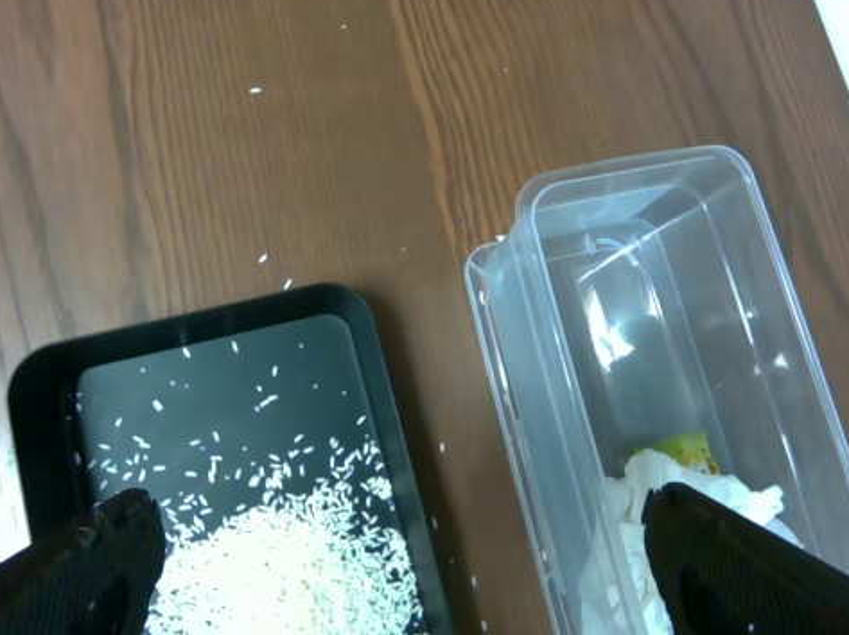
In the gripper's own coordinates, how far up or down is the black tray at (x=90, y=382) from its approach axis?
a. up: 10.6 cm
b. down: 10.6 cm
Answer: b
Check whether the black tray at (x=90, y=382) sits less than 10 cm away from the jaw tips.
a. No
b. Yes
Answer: a
